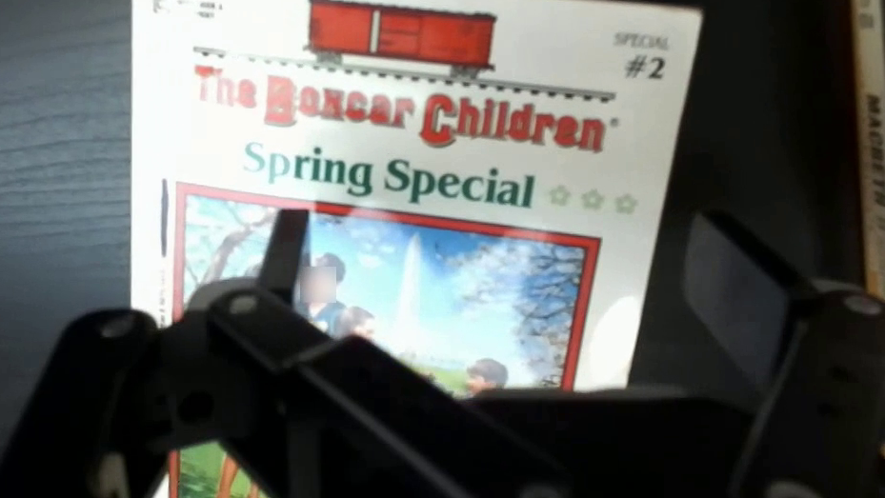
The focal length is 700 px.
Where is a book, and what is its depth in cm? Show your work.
Location: (450, 115)
Edges: (132, 161), (661, 209)
Apparent size = sqrt((661 - 132)^2 + (209 - 161)^2) = 531 px
True size: about 14.1 cm
Depth = focal length * true size / apparent size = 700 * 14.1 / 531 = 18.6 cm
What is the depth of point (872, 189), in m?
0.157
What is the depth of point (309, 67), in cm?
17.9
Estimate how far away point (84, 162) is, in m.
0.198
